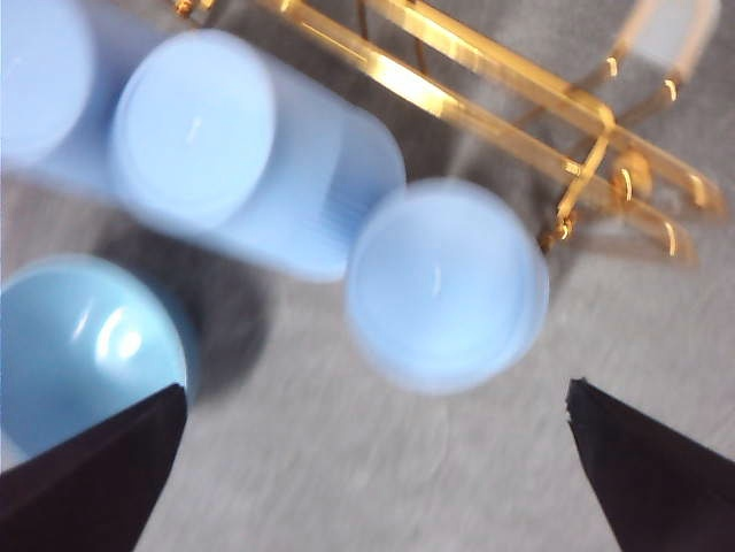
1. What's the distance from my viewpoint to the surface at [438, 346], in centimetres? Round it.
15 cm
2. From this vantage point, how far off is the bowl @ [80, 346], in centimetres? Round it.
31 cm
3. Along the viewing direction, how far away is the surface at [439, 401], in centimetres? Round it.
30 cm
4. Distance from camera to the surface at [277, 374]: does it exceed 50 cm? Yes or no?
no
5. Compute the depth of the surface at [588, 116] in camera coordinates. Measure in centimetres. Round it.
27 cm
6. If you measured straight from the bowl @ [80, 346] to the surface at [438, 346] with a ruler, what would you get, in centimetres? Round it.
25 cm
